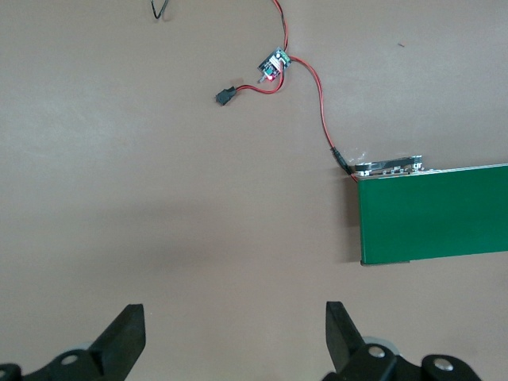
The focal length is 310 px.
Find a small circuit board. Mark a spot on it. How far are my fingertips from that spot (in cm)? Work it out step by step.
Where the fingertips would meet: at (237, 310), depth ≈ 16.4 cm
Small circuit board: at (278, 61), depth ≈ 53.3 cm
Ahead = object depth - fingertip depth = 53.3 - 16.4 = 36.9 cm
Right of the fingertips ≈ 4.8 cm
Down from the fingertips ≈ -29.3 cm
Total distance = √(ahead² + right² + down²) = √(36.9² + 4.8² + (-29.3)²) = 47.4 cm
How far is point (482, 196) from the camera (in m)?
0.504
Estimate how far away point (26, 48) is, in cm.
54.7
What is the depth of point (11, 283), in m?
0.628
